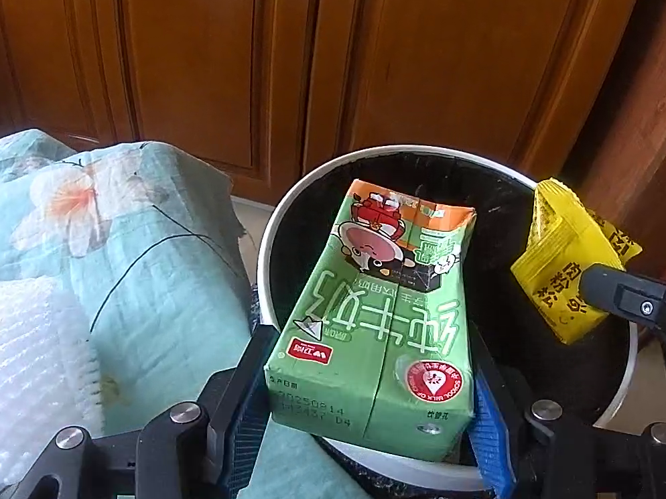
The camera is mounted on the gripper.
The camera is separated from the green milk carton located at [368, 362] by 9.5 cm.
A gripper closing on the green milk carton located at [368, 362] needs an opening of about 4.5 cm.
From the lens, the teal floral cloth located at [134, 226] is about 22.0 cm away.
